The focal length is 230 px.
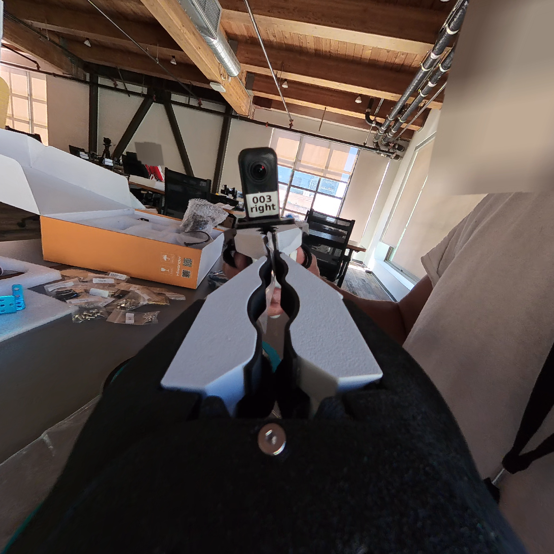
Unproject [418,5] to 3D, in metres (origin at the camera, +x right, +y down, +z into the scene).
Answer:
(1.609, -3.083, 2.643)

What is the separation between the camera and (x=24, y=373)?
0.223 metres

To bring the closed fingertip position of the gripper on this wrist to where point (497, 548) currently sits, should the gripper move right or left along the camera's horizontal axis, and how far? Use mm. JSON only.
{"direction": "right", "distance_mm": 36}

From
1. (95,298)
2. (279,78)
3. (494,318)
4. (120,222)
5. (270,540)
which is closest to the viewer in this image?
(270,540)

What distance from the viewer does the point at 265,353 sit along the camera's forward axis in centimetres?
34.3

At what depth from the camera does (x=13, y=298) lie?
0.922 ft

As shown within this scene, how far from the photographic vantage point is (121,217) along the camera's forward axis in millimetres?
641

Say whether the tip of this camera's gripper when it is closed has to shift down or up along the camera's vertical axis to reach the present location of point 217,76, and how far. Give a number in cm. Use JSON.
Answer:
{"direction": "up", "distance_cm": 355.3}

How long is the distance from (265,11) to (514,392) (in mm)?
4454

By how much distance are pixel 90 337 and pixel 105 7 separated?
644.7 cm

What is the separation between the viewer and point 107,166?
4728mm

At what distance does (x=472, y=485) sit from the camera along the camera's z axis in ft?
0.152

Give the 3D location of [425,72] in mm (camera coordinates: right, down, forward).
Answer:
(1797, -2473, 2808)

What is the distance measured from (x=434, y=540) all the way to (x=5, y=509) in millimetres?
237

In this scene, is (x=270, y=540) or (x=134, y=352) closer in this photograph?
(x=270, y=540)

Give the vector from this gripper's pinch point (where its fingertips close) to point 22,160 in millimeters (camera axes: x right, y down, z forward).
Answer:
(-707, -310, 492)

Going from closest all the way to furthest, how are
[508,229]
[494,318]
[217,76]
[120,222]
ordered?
[494,318] < [508,229] < [120,222] < [217,76]

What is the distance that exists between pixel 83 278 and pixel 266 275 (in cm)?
42.4

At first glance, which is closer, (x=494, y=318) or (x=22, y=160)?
(x=494, y=318)

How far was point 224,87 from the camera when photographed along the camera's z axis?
4442 millimetres

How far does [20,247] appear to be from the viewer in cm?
46.5

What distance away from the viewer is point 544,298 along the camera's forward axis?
0.189 meters

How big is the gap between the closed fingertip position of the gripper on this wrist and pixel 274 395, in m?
0.195

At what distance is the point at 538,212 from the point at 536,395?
165 mm

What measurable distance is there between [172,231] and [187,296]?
11.30 inches

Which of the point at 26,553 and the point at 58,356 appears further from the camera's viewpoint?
the point at 58,356

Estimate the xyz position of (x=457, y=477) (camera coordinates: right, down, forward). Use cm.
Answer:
(3.7, 4.1, 4.7)
